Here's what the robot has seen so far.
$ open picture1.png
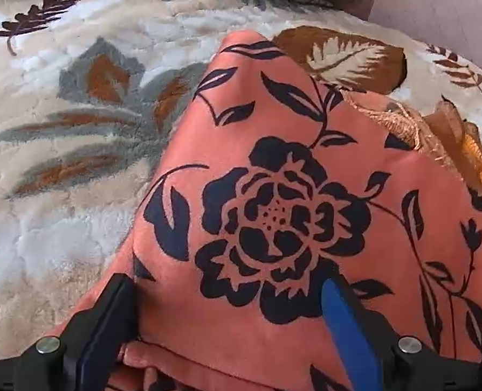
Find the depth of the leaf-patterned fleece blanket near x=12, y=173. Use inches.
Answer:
5.9 inches
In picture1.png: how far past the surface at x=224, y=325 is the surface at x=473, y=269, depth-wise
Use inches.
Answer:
1.4 inches
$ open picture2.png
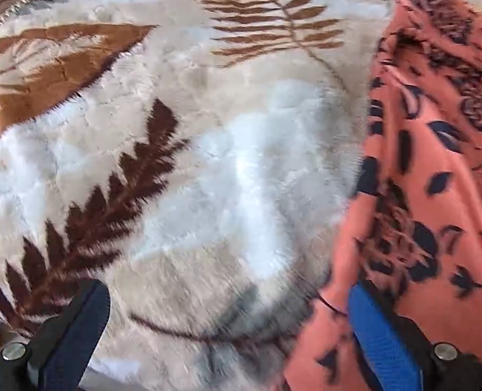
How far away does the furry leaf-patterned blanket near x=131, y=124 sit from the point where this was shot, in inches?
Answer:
7.0 inches
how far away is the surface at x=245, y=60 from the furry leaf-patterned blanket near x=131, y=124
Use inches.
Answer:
3.3 inches
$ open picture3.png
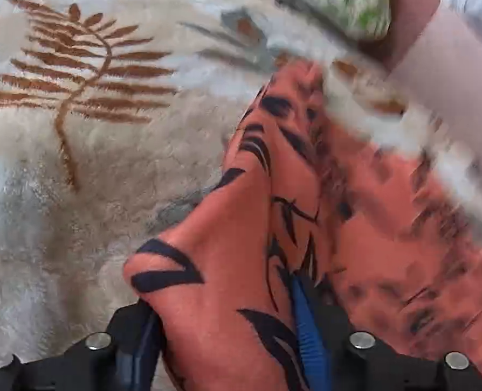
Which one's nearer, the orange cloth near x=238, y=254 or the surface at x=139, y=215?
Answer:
The orange cloth near x=238, y=254
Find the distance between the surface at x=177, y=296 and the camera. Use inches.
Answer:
3.6 inches
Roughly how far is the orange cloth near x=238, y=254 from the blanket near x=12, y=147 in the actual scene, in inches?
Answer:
4.1 inches
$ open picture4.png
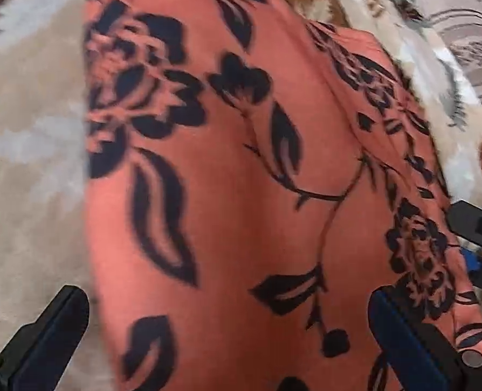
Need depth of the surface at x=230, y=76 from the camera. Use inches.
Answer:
4.3 inches
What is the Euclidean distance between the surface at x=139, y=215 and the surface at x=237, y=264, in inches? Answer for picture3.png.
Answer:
2.6 inches
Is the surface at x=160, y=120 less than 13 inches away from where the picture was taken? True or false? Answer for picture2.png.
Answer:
True
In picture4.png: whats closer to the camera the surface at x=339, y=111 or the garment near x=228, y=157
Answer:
The garment near x=228, y=157
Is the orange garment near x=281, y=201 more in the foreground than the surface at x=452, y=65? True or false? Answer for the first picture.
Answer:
True
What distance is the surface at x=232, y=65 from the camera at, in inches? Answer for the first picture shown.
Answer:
6.5 inches
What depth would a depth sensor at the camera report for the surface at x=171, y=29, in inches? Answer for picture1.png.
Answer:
9.3 inches
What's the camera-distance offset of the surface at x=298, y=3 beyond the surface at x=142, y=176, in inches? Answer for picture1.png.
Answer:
5.5 inches
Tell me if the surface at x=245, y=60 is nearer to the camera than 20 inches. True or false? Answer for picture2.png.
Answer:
True
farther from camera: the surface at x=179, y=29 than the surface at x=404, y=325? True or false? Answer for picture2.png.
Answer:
True
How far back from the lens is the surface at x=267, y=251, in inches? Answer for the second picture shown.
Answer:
6.2 inches
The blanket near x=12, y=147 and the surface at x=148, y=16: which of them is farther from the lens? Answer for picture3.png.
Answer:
The surface at x=148, y=16
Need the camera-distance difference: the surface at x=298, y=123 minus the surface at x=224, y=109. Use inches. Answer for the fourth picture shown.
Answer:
0.8 inches
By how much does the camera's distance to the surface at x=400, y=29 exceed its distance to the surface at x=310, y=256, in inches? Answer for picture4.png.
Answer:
10.4 inches
